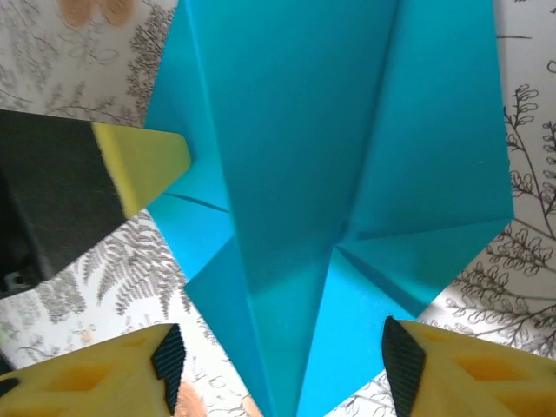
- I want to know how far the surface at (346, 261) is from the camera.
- 11.4cm.
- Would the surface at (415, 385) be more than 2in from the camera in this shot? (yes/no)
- Yes.
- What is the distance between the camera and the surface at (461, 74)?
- 9.9cm.
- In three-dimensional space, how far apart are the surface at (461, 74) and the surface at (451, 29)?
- 1.4cm.
